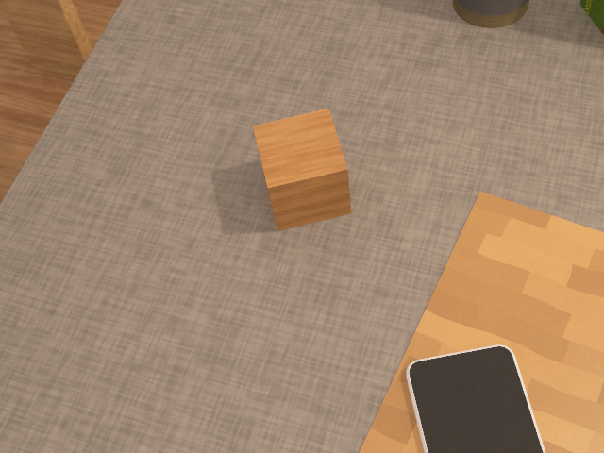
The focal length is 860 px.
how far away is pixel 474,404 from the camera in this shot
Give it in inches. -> 22.3
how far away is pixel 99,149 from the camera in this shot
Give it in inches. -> 28.6
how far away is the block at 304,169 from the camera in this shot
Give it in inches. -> 24.4
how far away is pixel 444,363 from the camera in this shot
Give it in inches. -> 23.0
